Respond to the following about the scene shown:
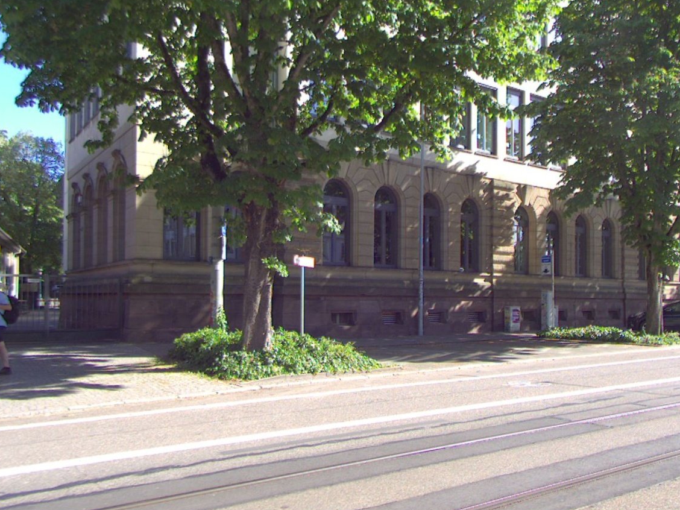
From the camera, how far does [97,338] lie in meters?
17.9

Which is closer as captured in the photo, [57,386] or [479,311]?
[57,386]

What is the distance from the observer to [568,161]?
24705 millimetres

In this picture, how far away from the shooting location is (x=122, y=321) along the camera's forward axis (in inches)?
671

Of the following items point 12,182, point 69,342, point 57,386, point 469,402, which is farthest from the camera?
point 12,182

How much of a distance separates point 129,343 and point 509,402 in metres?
11.3

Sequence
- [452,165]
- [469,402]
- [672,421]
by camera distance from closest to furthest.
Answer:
[672,421] < [469,402] < [452,165]

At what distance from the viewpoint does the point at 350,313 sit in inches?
815

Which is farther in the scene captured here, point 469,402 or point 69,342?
point 69,342

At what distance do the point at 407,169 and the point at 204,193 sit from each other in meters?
12.1

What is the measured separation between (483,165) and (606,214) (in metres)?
9.58

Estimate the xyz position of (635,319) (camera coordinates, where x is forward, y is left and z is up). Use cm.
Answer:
(2601, -1293, -272)

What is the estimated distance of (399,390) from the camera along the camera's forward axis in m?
9.73

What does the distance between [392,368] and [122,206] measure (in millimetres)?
10031

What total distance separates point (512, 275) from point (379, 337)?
8919 mm

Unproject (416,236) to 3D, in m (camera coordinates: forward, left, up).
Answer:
(22.16, -2.84, 0.67)

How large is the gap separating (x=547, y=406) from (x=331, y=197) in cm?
1399

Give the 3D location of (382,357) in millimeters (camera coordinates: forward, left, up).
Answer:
(15026, -1083, -2502)

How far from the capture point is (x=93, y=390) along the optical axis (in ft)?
32.4

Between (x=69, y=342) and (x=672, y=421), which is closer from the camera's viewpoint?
(x=672, y=421)

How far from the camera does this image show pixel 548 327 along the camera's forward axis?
74.3 feet

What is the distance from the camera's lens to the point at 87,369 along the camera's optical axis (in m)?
11.8

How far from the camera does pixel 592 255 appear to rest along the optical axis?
29.6 metres
